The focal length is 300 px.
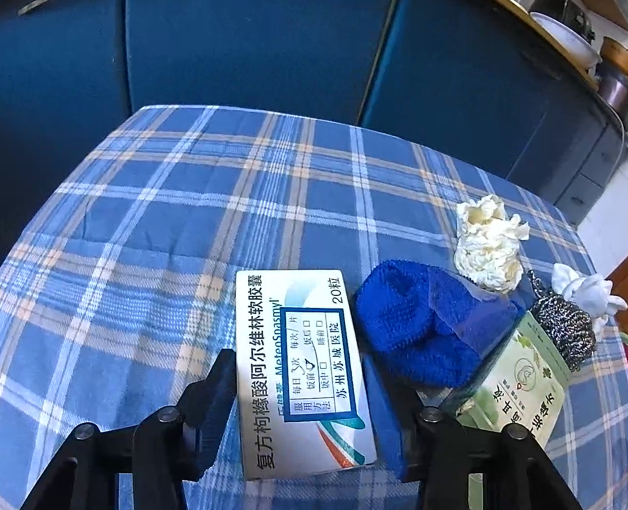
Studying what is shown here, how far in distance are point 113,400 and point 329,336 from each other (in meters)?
0.10

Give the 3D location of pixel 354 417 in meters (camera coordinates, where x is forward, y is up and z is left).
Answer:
(0.102, -0.062, -0.016)

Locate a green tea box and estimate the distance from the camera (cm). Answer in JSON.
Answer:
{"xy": [518, 394], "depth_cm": 10.7}

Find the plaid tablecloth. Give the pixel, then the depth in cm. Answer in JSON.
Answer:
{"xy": [155, 248], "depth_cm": 15.4}

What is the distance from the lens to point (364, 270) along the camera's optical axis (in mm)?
171

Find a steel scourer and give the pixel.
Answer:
[561, 325]

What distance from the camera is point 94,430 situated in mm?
55

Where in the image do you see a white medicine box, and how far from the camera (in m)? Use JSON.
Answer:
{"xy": [301, 370], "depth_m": 0.110}

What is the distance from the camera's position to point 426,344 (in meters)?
0.12

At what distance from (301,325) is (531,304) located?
7.15 inches

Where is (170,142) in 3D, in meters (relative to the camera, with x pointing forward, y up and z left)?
(0.227, 0.101, 0.124)

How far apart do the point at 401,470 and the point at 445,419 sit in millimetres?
20

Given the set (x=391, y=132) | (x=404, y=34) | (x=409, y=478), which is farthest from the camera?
(x=391, y=132)

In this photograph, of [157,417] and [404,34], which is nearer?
[157,417]

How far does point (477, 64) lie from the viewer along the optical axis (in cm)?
40.4

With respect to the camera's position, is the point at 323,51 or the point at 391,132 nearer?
the point at 323,51

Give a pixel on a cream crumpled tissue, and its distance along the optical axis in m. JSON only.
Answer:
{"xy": [489, 244], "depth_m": 0.162}

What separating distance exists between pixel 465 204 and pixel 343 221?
8.1cm

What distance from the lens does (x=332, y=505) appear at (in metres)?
0.09

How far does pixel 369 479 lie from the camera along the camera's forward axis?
98 millimetres

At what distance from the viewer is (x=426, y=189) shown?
0.799 feet

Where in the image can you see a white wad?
(588, 287)

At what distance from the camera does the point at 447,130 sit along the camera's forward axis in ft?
1.71
